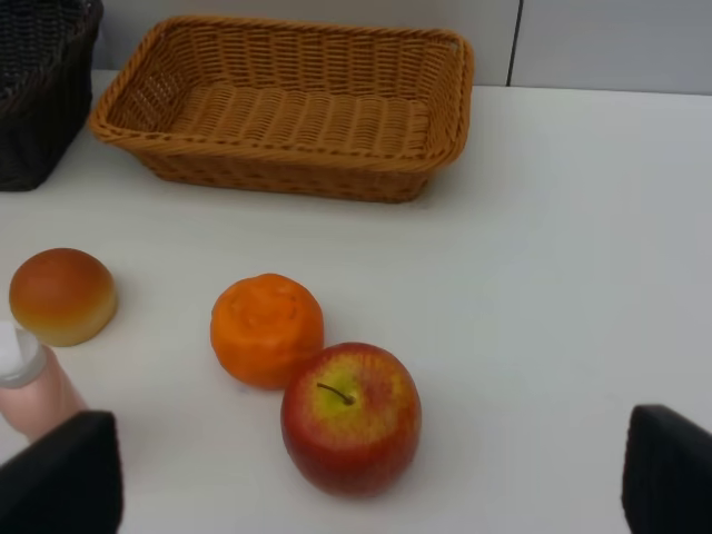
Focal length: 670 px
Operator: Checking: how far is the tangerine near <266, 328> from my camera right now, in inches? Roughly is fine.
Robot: 16 inches
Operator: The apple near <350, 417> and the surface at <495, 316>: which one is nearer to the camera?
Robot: the apple near <350, 417>
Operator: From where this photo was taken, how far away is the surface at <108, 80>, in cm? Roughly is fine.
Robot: 68 centimetres
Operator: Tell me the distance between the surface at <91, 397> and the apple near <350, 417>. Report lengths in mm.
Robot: 189 millimetres
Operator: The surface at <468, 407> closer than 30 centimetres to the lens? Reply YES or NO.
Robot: NO
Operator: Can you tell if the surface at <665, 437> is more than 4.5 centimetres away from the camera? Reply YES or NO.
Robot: YES
